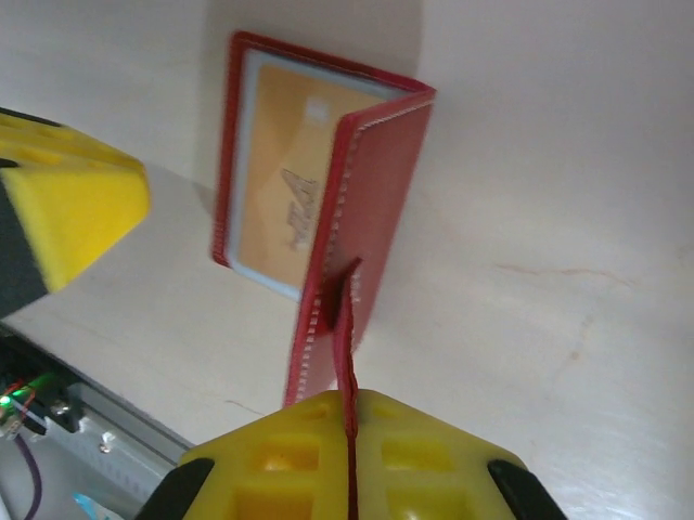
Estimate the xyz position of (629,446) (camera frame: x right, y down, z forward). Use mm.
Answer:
(109, 72, 162)

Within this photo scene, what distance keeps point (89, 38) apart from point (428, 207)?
17.9 centimetres

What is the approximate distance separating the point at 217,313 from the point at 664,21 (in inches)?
8.68

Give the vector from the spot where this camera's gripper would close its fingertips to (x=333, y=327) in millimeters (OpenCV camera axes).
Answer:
(-4, -15, 21)

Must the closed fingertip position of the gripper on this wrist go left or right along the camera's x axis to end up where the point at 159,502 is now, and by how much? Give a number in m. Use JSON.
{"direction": "left", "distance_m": 0.025}

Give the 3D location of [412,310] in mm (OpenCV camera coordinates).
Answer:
(29, 21, 180)

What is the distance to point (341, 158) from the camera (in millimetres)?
90

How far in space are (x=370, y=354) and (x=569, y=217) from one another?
0.344ft

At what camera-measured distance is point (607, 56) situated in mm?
119

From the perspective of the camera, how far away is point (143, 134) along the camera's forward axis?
208 mm

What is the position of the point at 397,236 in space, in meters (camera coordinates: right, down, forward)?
(0.021, -0.009, 0.170)

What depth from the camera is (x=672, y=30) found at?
0.366 feet

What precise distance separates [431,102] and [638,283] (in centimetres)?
9.1

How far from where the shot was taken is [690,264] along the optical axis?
0.427ft

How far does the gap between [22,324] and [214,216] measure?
0.267 m

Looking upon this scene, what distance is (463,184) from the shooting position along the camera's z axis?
15.1 centimetres

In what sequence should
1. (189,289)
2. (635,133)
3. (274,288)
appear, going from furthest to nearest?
(189,289) → (274,288) → (635,133)

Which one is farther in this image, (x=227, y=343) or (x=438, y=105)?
(x=227, y=343)

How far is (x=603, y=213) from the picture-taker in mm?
135

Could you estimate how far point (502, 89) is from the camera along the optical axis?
13.4cm

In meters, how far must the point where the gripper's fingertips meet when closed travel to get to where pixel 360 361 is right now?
0.112

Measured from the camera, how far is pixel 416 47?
140 mm

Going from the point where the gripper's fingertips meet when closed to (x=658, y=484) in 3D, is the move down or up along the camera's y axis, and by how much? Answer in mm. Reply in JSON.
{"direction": "down", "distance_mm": 53}

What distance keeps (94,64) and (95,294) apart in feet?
0.496

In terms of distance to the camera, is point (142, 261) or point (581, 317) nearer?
point (581, 317)

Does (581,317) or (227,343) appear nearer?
(581,317)

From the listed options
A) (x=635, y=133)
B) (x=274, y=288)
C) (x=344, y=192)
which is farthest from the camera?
(x=274, y=288)
